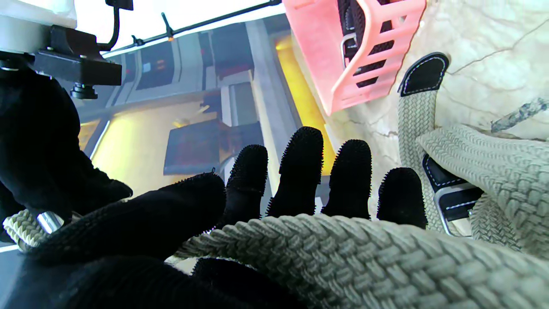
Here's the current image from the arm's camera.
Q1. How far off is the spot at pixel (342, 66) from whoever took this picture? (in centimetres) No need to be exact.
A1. 32 cm

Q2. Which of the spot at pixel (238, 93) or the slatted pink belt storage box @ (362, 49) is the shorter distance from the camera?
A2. the slatted pink belt storage box @ (362, 49)

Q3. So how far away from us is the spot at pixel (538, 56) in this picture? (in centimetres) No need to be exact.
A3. 12 cm

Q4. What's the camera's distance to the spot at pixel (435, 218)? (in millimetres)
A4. 214 mm

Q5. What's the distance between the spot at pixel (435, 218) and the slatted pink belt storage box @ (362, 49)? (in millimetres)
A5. 168 mm

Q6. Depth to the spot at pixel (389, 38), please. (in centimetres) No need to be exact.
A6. 21 cm

